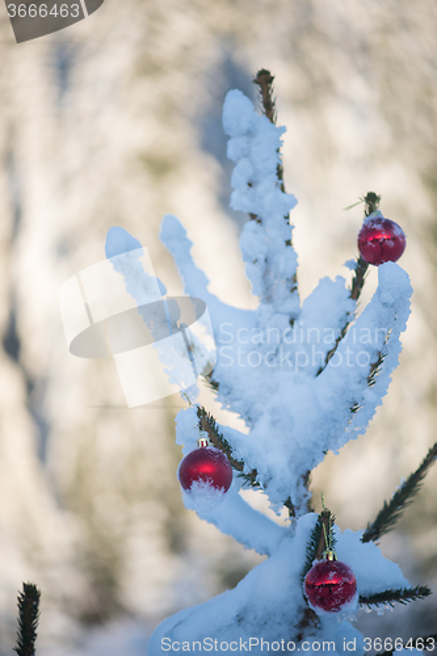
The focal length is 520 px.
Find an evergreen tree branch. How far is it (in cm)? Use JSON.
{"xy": [357, 276], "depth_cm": 70.3}
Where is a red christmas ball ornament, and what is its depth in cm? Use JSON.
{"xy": [205, 475], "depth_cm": 51.3}
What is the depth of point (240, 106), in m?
0.616
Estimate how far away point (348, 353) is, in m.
0.579
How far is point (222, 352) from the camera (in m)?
0.657
